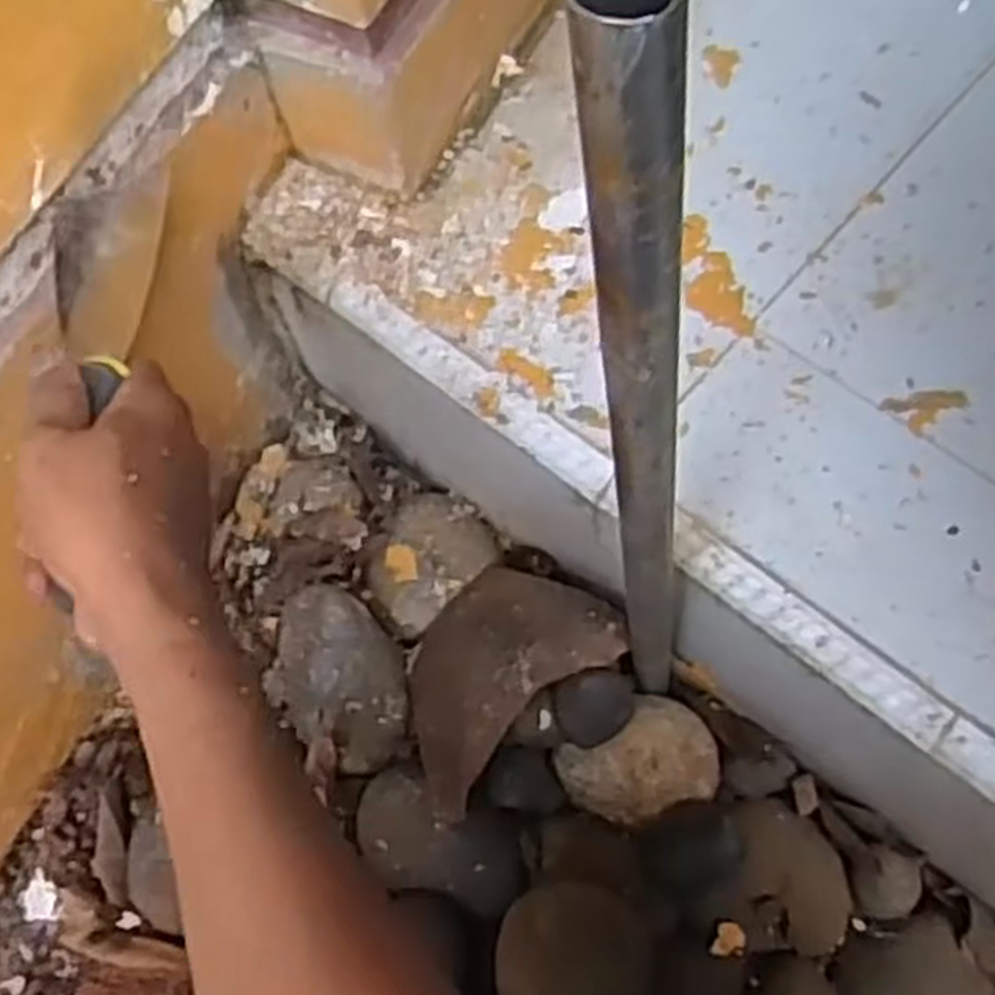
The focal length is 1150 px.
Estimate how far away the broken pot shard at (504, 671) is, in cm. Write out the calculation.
Opposite edges: (429, 801), (619, 611)
Real size ≈ 15.6 cm
Apparent size = √((619 - 429)² + (801 - 611)²) = 269 px
Distance from the camera = focal length · real size / apparent size = 1150 · 15.6 / 269 = 66.7 cm
